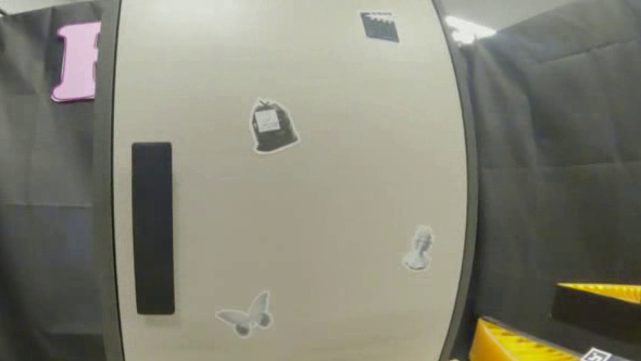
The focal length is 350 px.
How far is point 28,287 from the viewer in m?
0.65

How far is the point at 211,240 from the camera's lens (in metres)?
0.27

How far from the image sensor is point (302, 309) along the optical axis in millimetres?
303

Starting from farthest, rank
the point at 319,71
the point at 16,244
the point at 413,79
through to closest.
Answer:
the point at 16,244, the point at 413,79, the point at 319,71

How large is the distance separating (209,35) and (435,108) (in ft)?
0.82

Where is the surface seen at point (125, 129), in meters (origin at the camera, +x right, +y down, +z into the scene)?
(-0.159, -0.051, 0.253)

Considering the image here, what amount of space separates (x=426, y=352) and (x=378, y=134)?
291 millimetres

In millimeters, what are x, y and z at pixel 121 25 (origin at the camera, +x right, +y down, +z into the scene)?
(-169, -171, 256)

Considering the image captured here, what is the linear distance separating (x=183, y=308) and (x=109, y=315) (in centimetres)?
7.1

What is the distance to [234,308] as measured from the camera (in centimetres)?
27.9

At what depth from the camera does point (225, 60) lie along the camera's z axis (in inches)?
11.27

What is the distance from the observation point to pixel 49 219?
0.71m

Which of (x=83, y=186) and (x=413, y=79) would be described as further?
(x=83, y=186)

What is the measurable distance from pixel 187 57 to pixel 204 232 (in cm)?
17.6

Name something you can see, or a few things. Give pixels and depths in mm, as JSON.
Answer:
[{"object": "tall beige cabinet door", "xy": [298, 213], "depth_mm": 302}]

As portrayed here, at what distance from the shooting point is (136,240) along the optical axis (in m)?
0.23

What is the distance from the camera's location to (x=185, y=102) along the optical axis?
0.27m

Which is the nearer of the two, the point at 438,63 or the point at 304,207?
the point at 304,207
